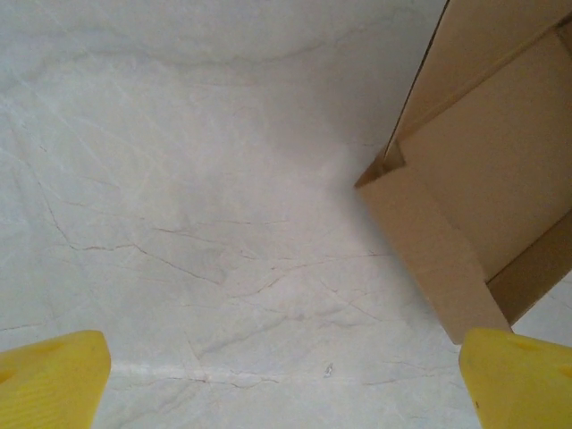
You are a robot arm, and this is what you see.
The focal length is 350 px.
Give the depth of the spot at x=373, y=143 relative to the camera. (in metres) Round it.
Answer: About 0.25 metres
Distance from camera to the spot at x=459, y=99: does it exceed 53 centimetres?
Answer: No
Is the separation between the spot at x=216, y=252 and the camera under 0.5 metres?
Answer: Yes
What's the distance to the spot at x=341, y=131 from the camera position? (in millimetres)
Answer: About 247 millimetres
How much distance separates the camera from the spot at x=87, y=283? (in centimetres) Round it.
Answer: About 22 centimetres
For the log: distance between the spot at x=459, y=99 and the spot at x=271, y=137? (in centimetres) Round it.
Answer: About 15 centimetres
